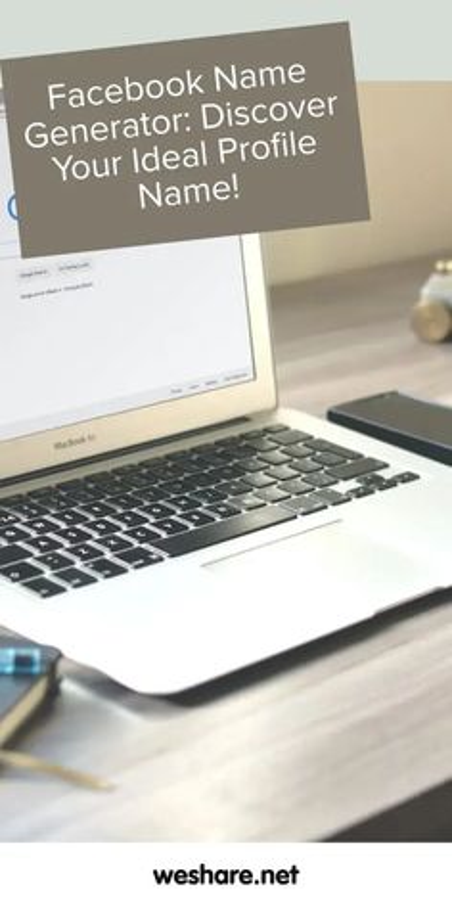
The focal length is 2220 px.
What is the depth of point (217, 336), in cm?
140.9
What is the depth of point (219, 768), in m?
1.046
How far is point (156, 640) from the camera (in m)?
1.132
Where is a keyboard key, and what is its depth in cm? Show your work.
Position in the image: (225, 529)
Endpoints: (156, 546), (292, 512)
Apparent size = √((292 - 156)² + (546 - 512)²) = 140 px
True size ≈ 7.9 cm
Distance from the camera = focal length × true size / apparent size = 2220 × 7.9 / 140 = 125.3 cm
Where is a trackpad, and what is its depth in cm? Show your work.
Position in the image: (326, 571)
Endpoints: (205, 567), (431, 573)
Apparent size = √((431 - 205)² + (573 - 567)²) = 226 px
True size ≈ 12.3 cm
Distance from the camera = focal length × true size / apparent size = 2220 × 12.3 / 226 = 120.8 cm
